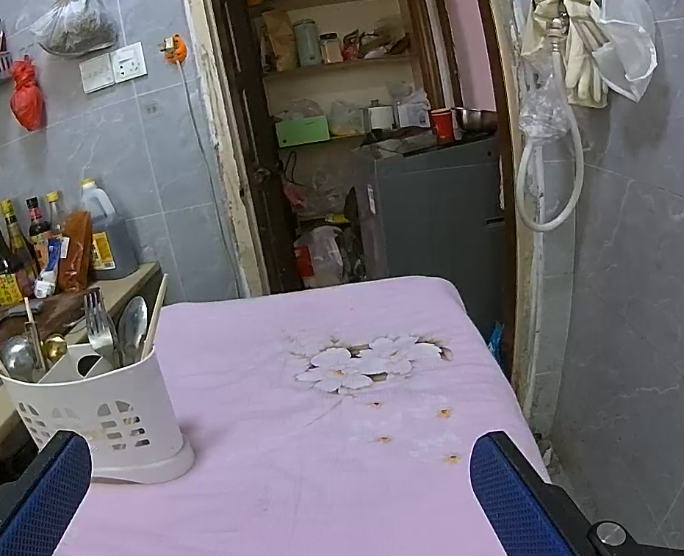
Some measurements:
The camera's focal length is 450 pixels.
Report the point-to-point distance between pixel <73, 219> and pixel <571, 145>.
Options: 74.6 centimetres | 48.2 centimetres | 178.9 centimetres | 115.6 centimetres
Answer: 115.6 centimetres
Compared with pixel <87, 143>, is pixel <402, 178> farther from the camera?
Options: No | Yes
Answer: Yes
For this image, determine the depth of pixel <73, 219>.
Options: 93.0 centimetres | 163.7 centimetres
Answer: 93.0 centimetres
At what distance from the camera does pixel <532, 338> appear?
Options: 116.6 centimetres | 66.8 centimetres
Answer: 116.6 centimetres
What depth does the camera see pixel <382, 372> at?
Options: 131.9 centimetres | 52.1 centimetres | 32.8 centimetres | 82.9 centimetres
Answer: 52.1 centimetres
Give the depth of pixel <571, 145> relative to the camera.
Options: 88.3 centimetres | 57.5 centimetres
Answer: 88.3 centimetres
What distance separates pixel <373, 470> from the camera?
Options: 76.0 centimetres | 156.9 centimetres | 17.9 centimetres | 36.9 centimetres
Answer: 36.9 centimetres
